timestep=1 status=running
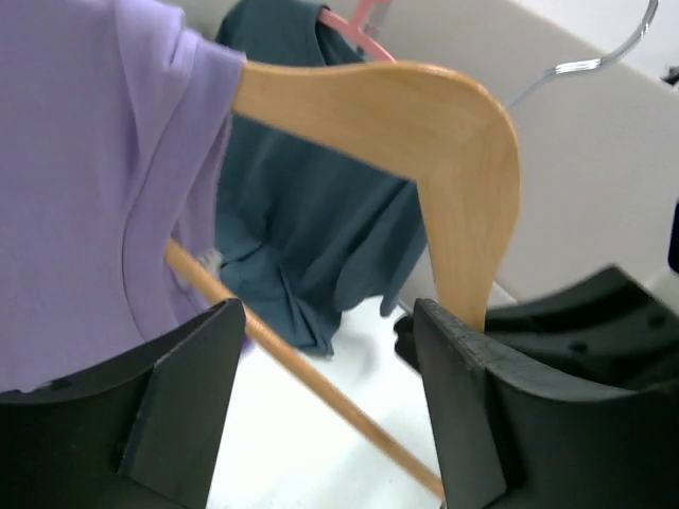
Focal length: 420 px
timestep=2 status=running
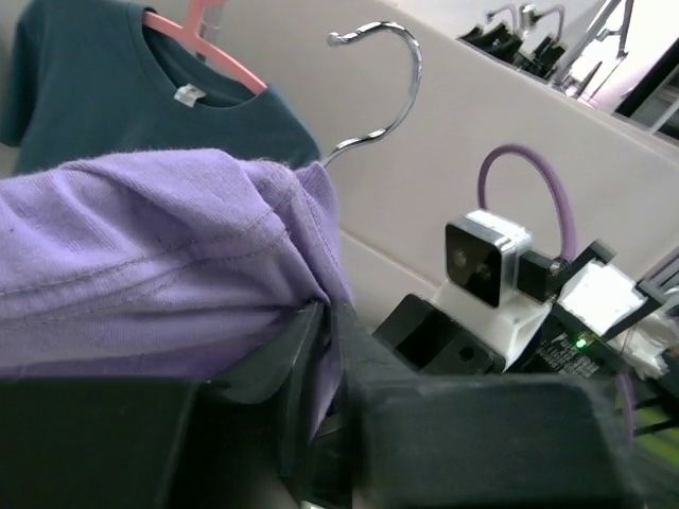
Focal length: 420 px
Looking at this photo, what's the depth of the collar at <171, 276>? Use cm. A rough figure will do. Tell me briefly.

Approximately 12 cm.

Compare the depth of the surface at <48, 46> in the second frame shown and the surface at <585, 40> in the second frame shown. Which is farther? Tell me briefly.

The surface at <585, 40> in the second frame shown, I'd say.

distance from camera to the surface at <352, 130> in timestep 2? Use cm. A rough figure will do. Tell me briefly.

Depth: 71 cm.

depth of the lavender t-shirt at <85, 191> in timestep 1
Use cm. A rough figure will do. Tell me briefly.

Estimated at 17 cm.

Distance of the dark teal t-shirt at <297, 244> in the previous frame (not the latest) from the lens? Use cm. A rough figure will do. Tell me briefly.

Estimated at 68 cm.

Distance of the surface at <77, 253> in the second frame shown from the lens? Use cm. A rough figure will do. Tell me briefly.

Depth: 11 cm.

